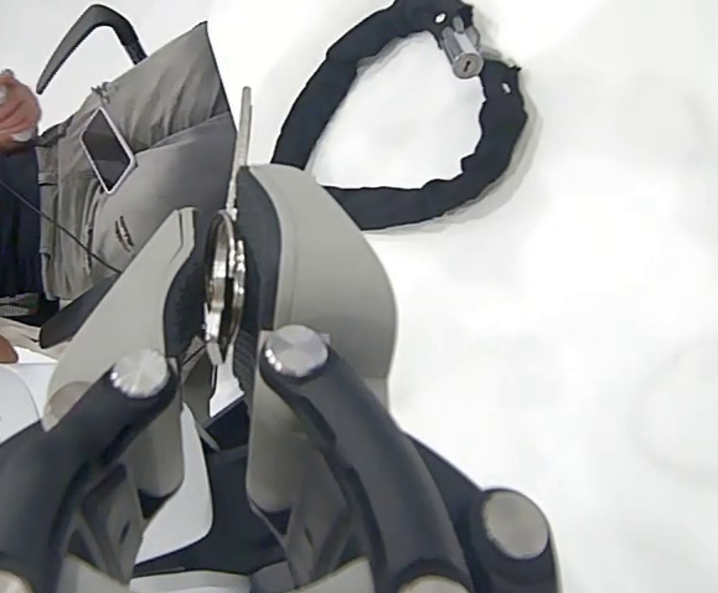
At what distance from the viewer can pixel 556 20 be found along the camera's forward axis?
384 mm

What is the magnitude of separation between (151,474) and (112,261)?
850mm

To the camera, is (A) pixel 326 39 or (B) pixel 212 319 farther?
(A) pixel 326 39

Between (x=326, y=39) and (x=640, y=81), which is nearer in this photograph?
(x=640, y=81)

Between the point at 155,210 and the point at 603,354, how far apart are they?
633mm

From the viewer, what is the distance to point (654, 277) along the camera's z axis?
13.44 inches

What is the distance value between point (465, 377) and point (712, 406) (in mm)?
135

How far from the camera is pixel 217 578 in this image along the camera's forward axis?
0.706 meters

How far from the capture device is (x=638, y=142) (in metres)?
0.350

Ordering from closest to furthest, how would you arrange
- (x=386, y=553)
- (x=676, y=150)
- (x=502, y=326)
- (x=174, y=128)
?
(x=386, y=553) < (x=676, y=150) < (x=502, y=326) < (x=174, y=128)

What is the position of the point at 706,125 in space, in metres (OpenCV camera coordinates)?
(0.178, -0.088, 0.328)

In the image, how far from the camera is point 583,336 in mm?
363

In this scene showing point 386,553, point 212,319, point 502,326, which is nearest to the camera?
point 386,553

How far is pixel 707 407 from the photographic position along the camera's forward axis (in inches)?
12.68

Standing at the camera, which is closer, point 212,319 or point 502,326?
point 212,319

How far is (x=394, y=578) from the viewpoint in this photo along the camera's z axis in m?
0.067

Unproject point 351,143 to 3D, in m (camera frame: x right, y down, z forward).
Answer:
(-0.009, -0.127, 0.494)

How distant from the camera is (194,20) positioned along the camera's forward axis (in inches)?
73.50

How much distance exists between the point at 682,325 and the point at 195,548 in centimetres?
67.8

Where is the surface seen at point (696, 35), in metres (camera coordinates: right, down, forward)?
(0.180, -0.139, 0.332)

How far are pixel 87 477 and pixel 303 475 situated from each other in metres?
0.030

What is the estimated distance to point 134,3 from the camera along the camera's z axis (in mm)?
2160

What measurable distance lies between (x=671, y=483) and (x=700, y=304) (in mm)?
89
